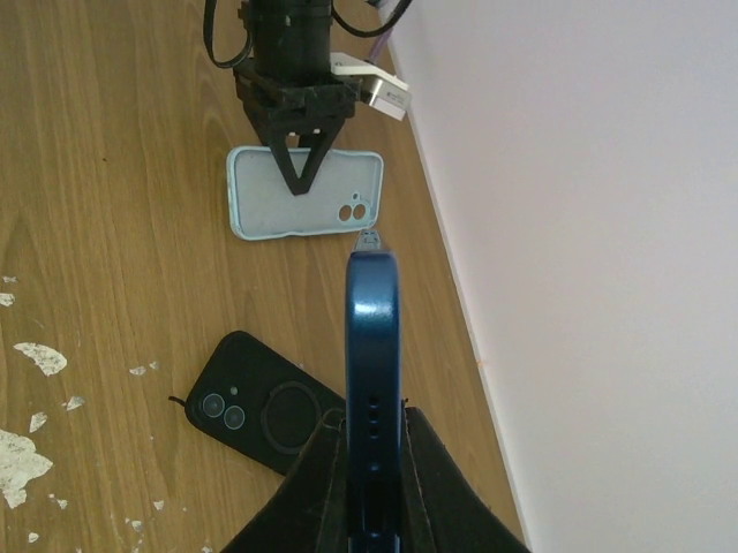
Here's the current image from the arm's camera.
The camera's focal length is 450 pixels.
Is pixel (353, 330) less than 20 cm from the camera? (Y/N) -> Y
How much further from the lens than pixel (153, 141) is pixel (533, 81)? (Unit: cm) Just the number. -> 16.6
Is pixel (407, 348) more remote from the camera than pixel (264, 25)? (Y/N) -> Y
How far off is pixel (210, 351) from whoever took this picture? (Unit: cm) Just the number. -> 32.8
